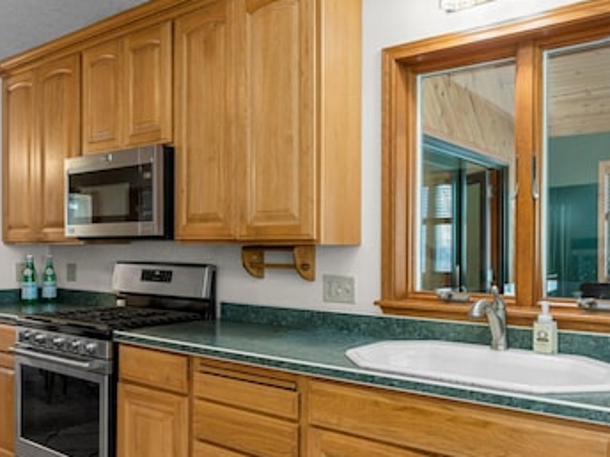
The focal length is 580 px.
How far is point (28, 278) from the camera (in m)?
3.63
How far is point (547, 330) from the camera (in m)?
1.89
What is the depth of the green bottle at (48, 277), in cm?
368.4
